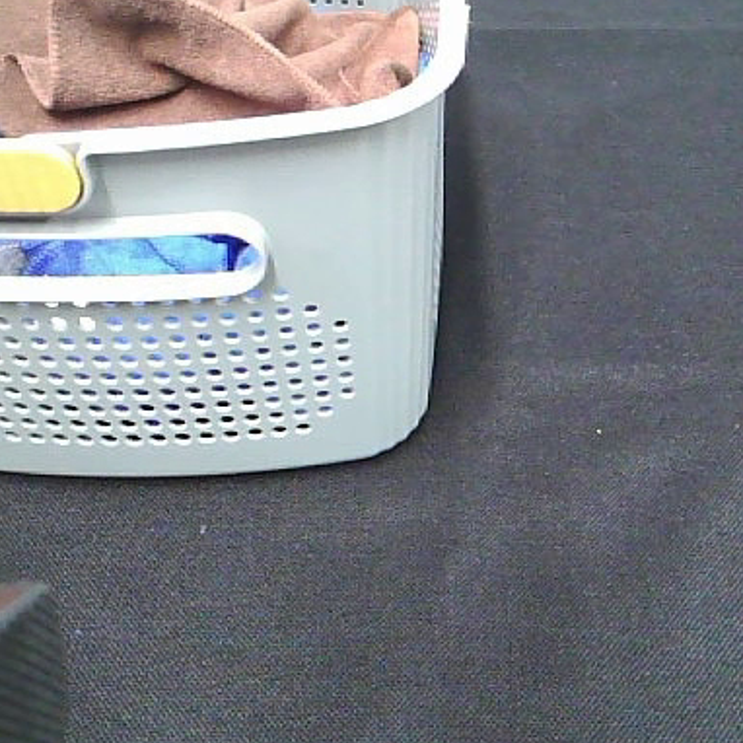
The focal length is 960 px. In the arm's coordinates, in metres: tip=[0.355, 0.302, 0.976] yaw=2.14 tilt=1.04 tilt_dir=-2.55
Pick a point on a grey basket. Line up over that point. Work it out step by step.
Grey basket: at (199, 347)
Where the gripper would land: below the picture
Offset right in the picture ≈ -0.090 m
Offset up in the picture ≈ 0.193 m
Picture right, in the arm's axes = (cos(yaw), sin(yaw)) = (cos(2.14), sin(2.14)) = (-0.539, 0.842)
Picture up, in the arm's axes = (-sin(yaw), cos(yaw)) = (-0.842, -0.539)
Move = offset right × picture right + offset up × picture up = -0.090 × (-0.539, 0.842) + 0.193 × (-0.842, -0.539) = (-0.114, -0.180) m
Target = tip + move = (0.355, 0.302) + (-0.114, -0.180) = (0.241, 0.122) m
Distance to move = √((-0.114)² + (-0.180)²) = 0.213 m
Lined up already (within 0.02 m)? 0.213 ≥ 0.02, so no
